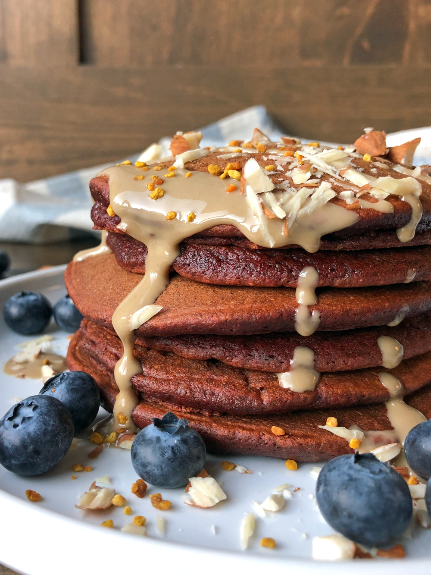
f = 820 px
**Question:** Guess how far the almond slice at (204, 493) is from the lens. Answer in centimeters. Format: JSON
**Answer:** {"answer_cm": 14.4}

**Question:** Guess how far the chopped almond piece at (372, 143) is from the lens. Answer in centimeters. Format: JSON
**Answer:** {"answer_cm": 18.5}

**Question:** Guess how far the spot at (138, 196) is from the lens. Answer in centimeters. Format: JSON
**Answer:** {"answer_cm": 16.0}

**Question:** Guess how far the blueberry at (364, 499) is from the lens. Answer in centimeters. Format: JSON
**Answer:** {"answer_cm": 13.1}

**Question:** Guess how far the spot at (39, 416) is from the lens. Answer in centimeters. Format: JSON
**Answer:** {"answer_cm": 14.8}

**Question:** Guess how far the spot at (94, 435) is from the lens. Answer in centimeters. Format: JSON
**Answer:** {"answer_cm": 16.1}

